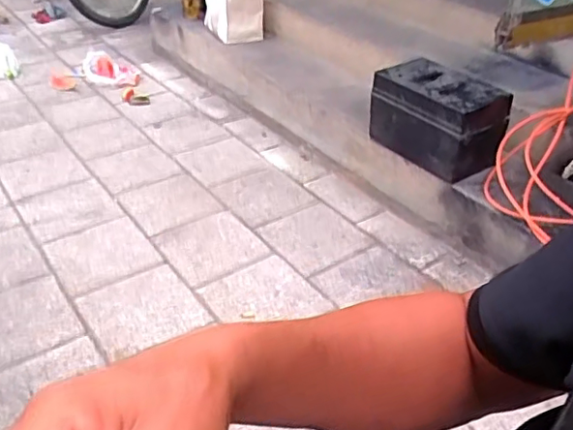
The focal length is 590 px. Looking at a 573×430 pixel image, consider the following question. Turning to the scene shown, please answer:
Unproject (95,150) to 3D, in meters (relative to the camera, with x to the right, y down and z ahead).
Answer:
(-0.629, -0.212, 1.938)

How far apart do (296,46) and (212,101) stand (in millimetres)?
405

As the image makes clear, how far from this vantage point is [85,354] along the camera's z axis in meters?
1.260

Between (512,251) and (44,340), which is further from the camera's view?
(512,251)

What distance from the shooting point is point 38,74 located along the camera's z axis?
2.444 meters

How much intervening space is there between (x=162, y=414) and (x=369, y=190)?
155.3cm

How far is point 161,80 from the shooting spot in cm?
247.8

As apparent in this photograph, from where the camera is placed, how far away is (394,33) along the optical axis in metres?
1.917

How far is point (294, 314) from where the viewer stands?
1.427m

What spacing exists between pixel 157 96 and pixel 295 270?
117.2 cm

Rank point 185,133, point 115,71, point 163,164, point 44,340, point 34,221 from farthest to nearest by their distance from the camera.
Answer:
point 115,71 > point 185,133 > point 163,164 > point 34,221 > point 44,340

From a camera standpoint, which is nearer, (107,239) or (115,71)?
(107,239)

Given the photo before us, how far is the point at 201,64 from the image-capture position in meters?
2.379

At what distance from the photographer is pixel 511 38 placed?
141.0 cm

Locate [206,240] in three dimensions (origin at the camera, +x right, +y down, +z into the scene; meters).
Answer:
(-0.210, 0.068, 1.551)

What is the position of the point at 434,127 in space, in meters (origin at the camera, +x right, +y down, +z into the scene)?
(0.367, -0.218, 1.464)

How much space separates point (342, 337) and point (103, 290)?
3.744 feet

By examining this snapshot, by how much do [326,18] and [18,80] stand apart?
1265 millimetres

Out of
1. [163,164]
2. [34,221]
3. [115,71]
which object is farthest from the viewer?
[115,71]

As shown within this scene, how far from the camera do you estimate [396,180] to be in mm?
1659

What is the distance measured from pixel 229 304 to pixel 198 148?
2.382 feet

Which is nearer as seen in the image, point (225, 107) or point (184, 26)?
point (225, 107)

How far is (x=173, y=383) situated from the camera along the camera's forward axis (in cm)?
27.1
